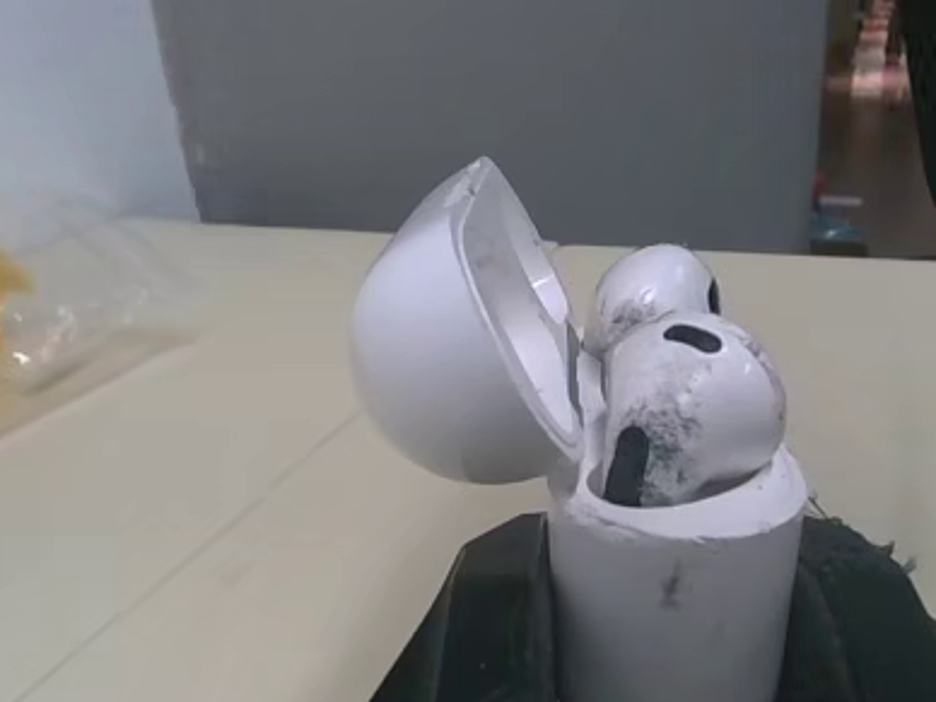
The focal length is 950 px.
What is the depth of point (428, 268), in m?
0.072
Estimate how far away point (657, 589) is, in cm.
7.0
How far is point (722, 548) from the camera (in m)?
0.068
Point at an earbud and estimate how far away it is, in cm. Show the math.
Position in the image: (698, 396)
Edge pixels: (694, 314), (694, 500)
Apparent size = 500 - 314 = 186 px
True size ≈ 1.4 cm
Depth = focal length · true size / apparent size = 950 · 1.4 / 186 = 7.2 cm
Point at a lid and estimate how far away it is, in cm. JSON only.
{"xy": [466, 348], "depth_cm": 7.0}
